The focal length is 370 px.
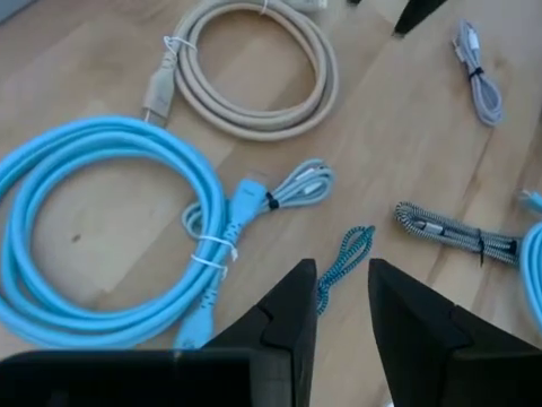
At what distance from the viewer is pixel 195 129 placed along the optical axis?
28.0cm

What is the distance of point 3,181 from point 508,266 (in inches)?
15.24

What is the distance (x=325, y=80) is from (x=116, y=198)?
0.618ft

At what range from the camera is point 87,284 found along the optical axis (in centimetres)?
23.3

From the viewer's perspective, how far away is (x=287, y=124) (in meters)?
0.293

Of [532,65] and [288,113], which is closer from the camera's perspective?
[288,113]

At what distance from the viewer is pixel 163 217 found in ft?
0.838

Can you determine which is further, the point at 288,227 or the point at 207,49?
the point at 207,49

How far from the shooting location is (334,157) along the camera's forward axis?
0.991 ft

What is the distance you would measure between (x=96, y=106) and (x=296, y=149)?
5.76 inches

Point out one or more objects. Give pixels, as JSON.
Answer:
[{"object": "teal cable", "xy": [337, 262]}]

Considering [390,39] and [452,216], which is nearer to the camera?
[452,216]

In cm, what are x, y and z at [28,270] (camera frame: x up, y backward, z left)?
(-3.8, -21.6, 13.4)

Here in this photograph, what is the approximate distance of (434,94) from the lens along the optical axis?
0.352m

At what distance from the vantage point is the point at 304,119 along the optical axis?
30.2 centimetres

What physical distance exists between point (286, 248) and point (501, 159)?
25.0 centimetres

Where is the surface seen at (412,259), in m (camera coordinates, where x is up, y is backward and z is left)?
(-0.046, -0.292, -0.117)

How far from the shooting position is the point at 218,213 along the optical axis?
234mm
